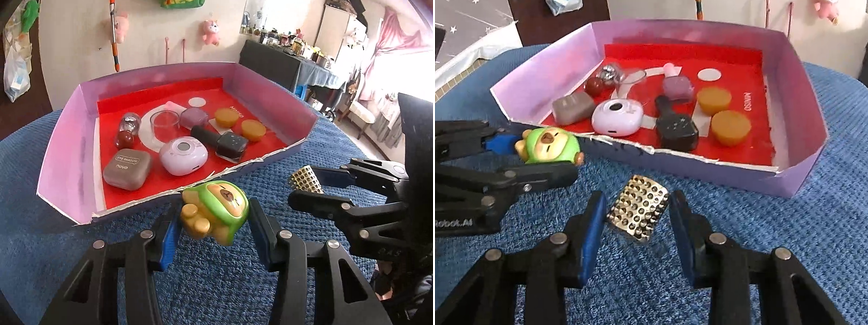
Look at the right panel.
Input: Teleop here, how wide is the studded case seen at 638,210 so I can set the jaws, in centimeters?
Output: Something like 2.3 centimeters.
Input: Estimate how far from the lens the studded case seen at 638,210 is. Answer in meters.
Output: 0.104 meters from the camera.
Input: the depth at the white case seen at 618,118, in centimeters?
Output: Estimated at 21.2 centimeters.
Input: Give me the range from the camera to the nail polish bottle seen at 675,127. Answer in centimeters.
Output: Looks like 19.7 centimeters.
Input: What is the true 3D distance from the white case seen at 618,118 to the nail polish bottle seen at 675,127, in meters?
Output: About 0.054 meters, straight-line.
